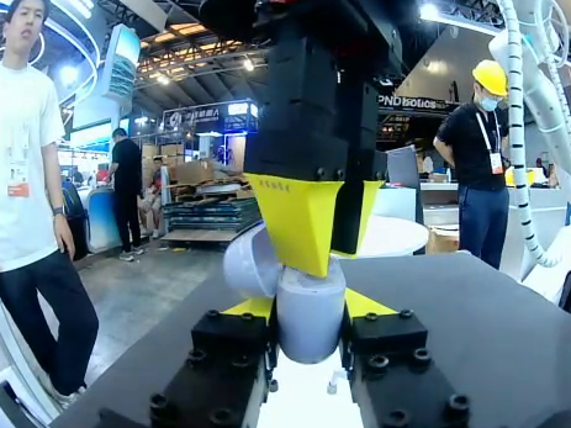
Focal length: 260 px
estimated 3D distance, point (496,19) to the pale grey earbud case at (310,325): 422 cm
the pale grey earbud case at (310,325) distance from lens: 9 cm
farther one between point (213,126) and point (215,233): point (213,126)
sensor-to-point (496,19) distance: 184 cm
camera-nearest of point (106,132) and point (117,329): point (117,329)
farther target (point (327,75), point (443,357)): point (443,357)
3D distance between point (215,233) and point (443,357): 278 cm
